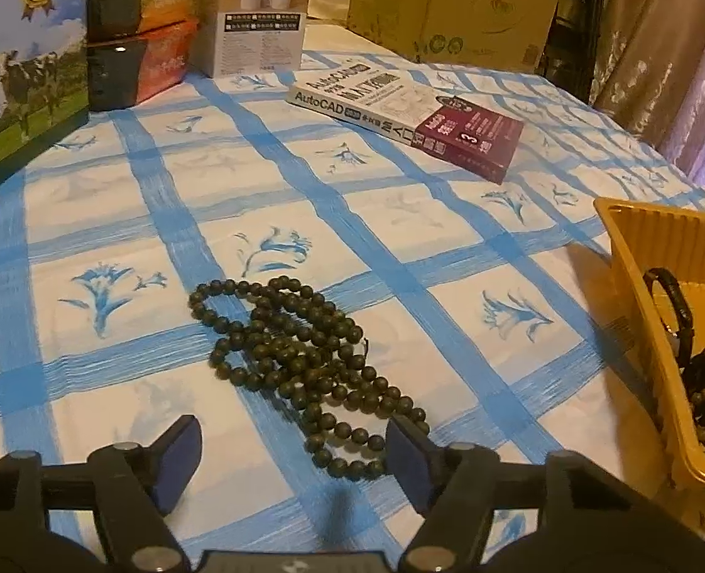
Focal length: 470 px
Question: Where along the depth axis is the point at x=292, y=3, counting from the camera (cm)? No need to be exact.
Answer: 53

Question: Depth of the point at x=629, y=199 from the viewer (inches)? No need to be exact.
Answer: 21

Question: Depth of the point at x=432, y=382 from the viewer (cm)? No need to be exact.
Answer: 24

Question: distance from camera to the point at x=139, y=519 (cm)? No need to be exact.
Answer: 6

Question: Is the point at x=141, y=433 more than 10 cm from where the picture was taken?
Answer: yes

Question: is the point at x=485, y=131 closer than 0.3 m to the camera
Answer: no

